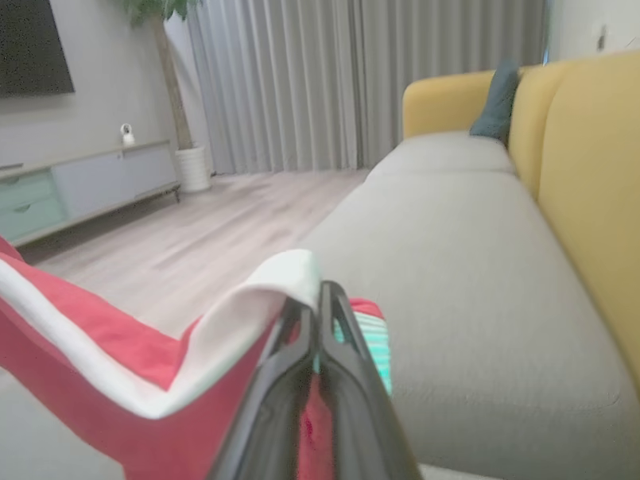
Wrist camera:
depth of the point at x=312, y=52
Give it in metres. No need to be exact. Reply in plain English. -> From the look of it, the point at x=312, y=52 is 3.5 m from the camera.
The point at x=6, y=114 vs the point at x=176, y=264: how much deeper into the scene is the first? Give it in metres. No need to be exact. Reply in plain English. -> The additional distance from the camera to the point at x=6, y=114, beyond the point at x=176, y=264, is 0.4 m.
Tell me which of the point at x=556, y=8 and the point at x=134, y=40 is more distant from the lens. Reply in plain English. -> Depth comparison of the point at x=556, y=8 and the point at x=134, y=40: the farther is the point at x=134, y=40.
